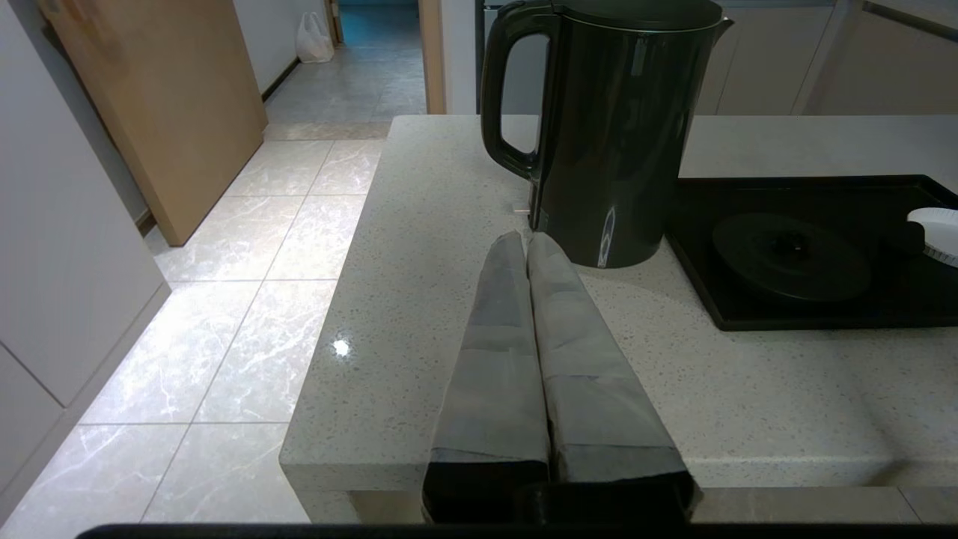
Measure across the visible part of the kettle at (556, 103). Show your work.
Real span ≈ 18.4 cm
Endpoints: (482, 79), (684, 145)
Span in the image = √((684 − 482)² + (145 − 79)²) = 213 px
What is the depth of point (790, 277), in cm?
44.1
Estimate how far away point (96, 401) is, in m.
1.418
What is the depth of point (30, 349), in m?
1.236
